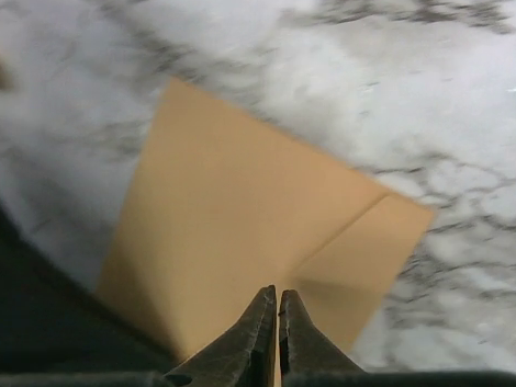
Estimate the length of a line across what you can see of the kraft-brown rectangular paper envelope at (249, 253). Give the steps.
True size ≈ 10.9 cm
Edge pixels: (128, 191), (370, 316)
Apparent size = √((370 − 128)² + (316 − 191)²) = 272 px
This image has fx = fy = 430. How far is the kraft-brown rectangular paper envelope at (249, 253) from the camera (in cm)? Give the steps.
Distance = focal length × true size ÷ apparent size = 430 × 10.9 ÷ 272 = 17.2 cm
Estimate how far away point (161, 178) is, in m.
0.170
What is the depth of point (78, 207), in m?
0.183
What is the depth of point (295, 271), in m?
0.168
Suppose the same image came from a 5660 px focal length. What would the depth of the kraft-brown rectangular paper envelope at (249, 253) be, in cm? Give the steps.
Distance = focal length × true size ÷ apparent size = 5660 × 10.9 ÷ 272 = 226.8 cm
